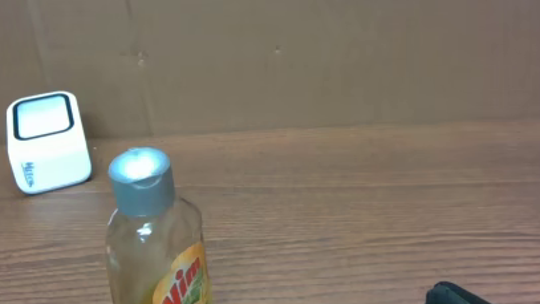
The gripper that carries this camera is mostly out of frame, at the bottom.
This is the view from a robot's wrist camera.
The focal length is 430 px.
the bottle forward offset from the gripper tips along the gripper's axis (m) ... 0.105
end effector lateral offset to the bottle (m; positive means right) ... -0.033
